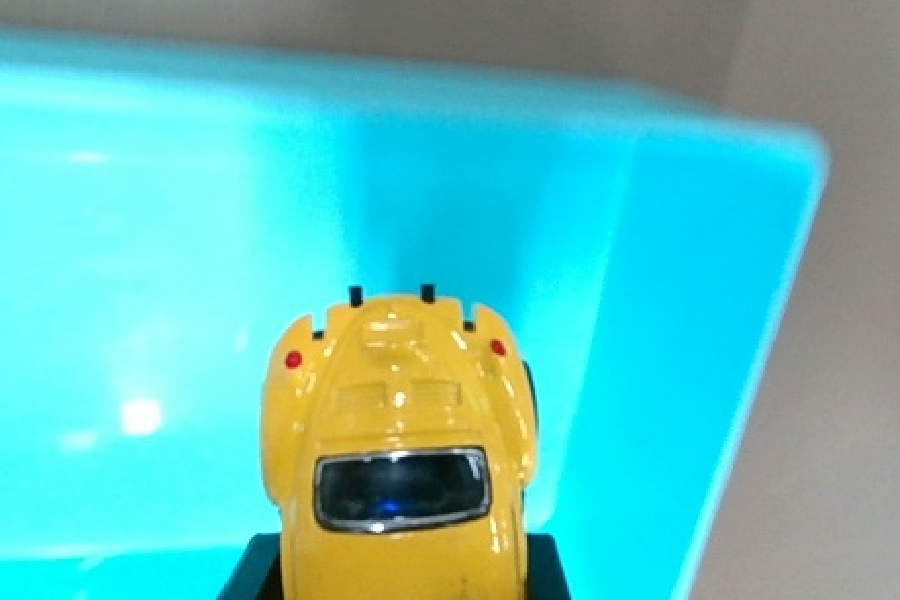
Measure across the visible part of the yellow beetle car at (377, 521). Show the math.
Real size ≈ 4.2 cm
Edges: (282, 521), (523, 521)
Size in pixels = 523 - 282 = 241 px
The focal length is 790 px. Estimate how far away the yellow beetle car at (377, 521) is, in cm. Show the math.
Depth = focal length × real size / size in pixels = 790 × 4.2 / 241 = 13.8 cm
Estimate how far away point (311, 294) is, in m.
0.302
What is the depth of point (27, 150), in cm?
25.8
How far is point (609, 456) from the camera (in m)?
0.324
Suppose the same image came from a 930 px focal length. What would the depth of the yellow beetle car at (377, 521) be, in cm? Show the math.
Depth = focal length × real size / size in pixels = 930 × 4.2 / 241 = 16.2 cm
